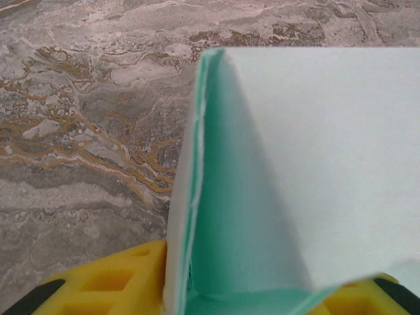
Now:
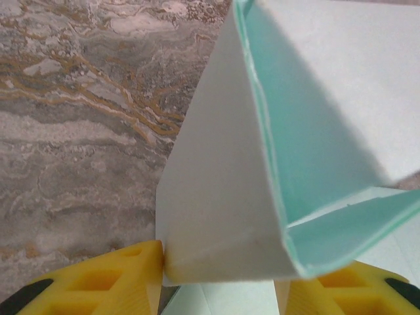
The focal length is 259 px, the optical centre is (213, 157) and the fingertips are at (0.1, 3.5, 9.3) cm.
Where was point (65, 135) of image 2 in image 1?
[59, 200]
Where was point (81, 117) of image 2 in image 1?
[76, 180]
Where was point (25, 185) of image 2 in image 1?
[16, 257]
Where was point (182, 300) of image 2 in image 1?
out of view
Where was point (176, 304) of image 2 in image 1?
out of view
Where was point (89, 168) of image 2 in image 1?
[82, 235]
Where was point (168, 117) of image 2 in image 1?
[167, 173]
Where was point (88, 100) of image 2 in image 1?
[84, 160]
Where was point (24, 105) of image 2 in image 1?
[21, 171]
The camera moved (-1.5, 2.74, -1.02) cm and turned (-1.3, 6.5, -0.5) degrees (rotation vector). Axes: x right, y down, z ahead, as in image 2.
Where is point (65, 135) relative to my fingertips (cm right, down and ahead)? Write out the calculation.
Same point in image 1: (59, 200)
Lens distortion: small
Corrected for the turn = (59, 200) rotated by (1.3, -6.5, 0.5) degrees = (16, 196)
Parallax in y = 196 − 135 = 61 px
Pixels from centre = 196 − 157 = 39 px
Depth = (focal length × move down − pixels from centre × move ahead) / parallax = (259 × 2.74 − 39 × (-1.02)) / 61 = (709.66 − (-39.78)) / 61 = 749.44 / 61 = 12.3 cm
Right of the camera = (x − centre x) × depth / focal length = (65 − 213) × 12.3 / 259 = -7.0 cm
Down from the camera = (y − centre y) × depth / focal length = (135 − 157) × 12.3 / 259 = -1.0 cm
From the fingertips = (right, down, depth) − fingertips = (-7.0, -1.0, 12.3) − (0.1, 3.5, 9.3) = (-7.1, -4.5, 3.0) cm
Between the fingers? no
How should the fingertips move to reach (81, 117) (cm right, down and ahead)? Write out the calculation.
Same point in image 1: (76, 180)
Lens distortion: small
Corrected for the turn = (76, 180) rotated by (1.3, -6.5, 0.5) degrees = (36, 174)
Parallax in y = 174 − 117 = 57 px
Pixels from centre = 174 − 157 = 17 px
Depth = (focal length × move down − pixels from centre × move ahead) / parallax = (259 × 2.74 − 17 × (-1.02)) / 57 = (709.66 − (-17.34)) / 57 = 727 / 57 = 12.8 cm
Right of the camera = (x − centre x) × depth / focal length = (81 − 213) × 12.8 / 259 = -6.5 cm
Down from the camera = (y − centre y) × depth / focal length = (117 − 157) × 12.8 / 259 = -2.0 cm
From the fingertips = (right, down, depth) − fingertips = (-6.5, -2.0, 12.8) − (0.1, 3.5, 9.3) = (-6.6, -5.5, 3.5) cm
Between the fingers? no
